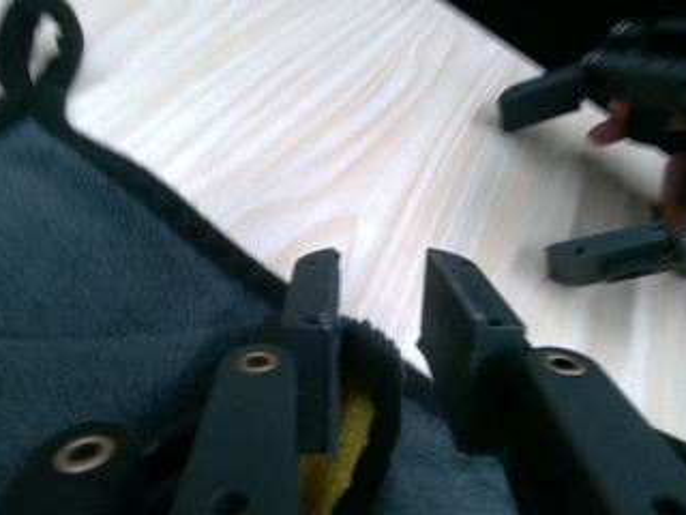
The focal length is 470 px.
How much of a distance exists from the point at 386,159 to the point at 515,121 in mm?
86

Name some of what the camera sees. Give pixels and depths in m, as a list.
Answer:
- pale wood table (337, 119): 0.205 m
- dark grey cloth (24, 280): 0.116 m

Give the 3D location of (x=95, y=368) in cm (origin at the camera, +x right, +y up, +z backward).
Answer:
(-5.9, -2.7, -11.1)

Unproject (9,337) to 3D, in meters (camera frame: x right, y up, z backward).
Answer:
(-0.078, -0.019, -0.107)

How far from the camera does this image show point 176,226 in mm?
138

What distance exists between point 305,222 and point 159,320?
0.063 meters

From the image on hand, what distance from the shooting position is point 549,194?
23.5 centimetres

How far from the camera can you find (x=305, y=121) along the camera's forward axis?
0.644 feet

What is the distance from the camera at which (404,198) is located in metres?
0.192

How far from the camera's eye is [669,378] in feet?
0.620

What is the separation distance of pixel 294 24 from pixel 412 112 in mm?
75

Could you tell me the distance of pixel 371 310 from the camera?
0.510 ft

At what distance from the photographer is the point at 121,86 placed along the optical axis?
16.8cm

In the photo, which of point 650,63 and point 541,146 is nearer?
point 650,63

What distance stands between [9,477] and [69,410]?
0.016 metres

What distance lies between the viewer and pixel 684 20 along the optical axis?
0.209 meters

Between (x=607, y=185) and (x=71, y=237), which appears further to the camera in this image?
(x=607, y=185)

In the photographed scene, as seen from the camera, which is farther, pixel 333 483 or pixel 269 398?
pixel 333 483
